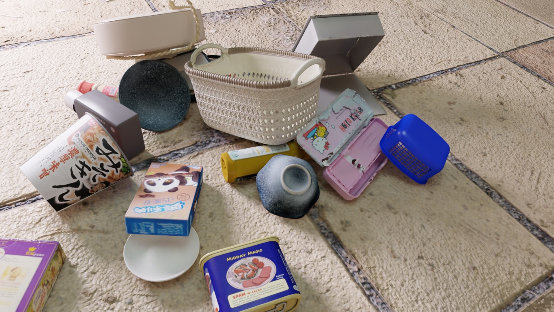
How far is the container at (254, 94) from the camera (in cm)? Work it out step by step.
Opposite edges: (184, 67), (325, 67)
True span ≈ 26.0 cm
Span in the image = 325 − 184 = 141 px
Focal length ≈ 400 px
Depth = focal length × true span ÷ span in the image = 400 × 26.0 ÷ 141 = 73.8 cm
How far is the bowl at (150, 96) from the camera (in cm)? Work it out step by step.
Opposite edges: (118, 95), (190, 95)
True span ≈ 14.2 cm
Span in the image = 190 − 118 = 72 px
Depth = focal length × true span ÷ span in the image = 400 × 14.2 ÷ 72 = 78.9 cm
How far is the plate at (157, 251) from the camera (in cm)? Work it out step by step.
Opposite edges: (123, 259), (199, 250)
True span ≈ 10.9 cm
Span in the image = √((199 − 123)² + (259 − 250)²) = 77 px
Depth = focal length × true span ÷ span in the image = 400 × 10.9 ÷ 77 = 56.6 cm
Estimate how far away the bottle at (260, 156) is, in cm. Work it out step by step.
Opposite edges: (222, 170), (305, 151)
True span ≈ 15.1 cm
Span in the image = √((305 − 222)² + (170 − 151)²) = 85 px
Depth = focal length × true span ÷ span in the image = 400 × 15.1 ÷ 85 = 71.1 cm
